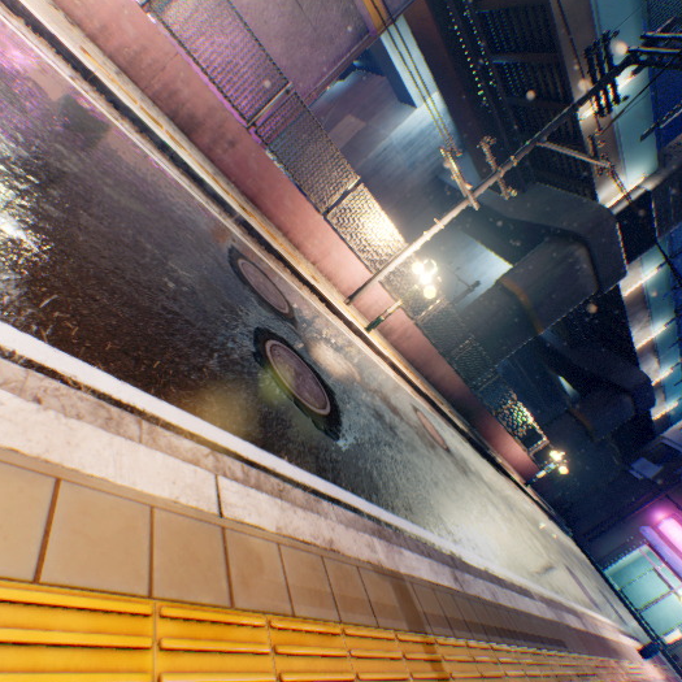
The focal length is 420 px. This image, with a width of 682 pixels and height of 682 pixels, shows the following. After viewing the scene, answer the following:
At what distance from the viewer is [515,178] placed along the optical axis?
18.2 meters

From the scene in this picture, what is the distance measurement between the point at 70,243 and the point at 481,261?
27706 mm

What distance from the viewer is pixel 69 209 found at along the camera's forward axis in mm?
2999

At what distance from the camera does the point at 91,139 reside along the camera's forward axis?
4.40 meters

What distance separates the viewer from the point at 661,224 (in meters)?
16.9

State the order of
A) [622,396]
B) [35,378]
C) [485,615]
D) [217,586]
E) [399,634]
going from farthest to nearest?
[622,396]
[485,615]
[399,634]
[35,378]
[217,586]

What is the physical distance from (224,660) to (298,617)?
1.53 ft

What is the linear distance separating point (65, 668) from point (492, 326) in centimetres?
1768

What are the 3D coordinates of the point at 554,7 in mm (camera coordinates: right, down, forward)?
(5810, -9121, 11261)

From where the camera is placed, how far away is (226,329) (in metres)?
3.87

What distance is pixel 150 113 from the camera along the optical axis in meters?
6.90

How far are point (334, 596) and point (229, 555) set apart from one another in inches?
27.2

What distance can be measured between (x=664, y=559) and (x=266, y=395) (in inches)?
1203

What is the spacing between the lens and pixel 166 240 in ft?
13.7

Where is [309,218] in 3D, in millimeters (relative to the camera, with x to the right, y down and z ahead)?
(-764, -2969, 10059)

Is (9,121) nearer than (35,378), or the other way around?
(35,378)

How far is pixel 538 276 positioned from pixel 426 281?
322 inches

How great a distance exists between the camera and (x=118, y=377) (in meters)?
2.21

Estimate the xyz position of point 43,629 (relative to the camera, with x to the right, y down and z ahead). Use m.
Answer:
(-0.73, 0.70, 1.02)

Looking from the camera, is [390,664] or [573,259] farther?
[573,259]

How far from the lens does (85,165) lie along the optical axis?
12.4ft

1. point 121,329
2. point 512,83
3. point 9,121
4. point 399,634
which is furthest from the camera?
point 512,83

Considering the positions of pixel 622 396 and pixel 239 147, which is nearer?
pixel 239 147
